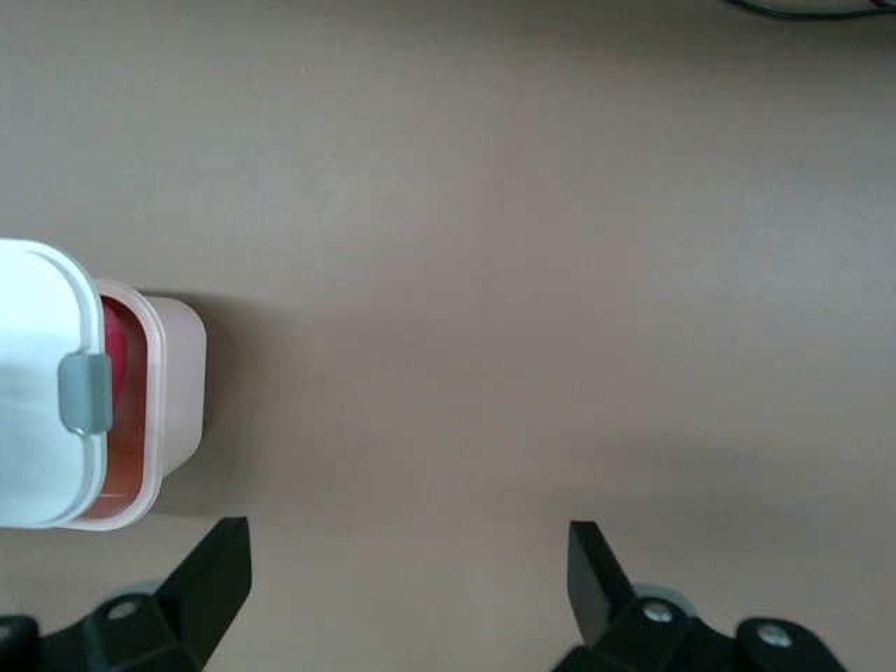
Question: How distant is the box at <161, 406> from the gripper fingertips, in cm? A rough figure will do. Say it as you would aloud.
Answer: forty-two centimetres

